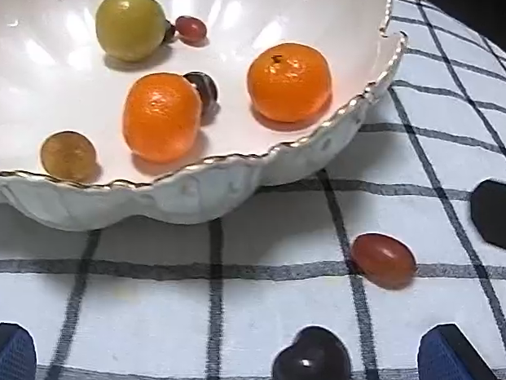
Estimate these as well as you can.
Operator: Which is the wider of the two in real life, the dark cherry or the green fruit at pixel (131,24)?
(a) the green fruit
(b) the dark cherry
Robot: a
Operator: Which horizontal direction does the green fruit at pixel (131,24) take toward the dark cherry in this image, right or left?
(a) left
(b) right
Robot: b
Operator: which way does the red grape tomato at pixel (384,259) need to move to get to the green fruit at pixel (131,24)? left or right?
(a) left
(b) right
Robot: a
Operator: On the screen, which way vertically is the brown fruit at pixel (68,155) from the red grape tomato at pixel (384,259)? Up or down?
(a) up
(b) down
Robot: a
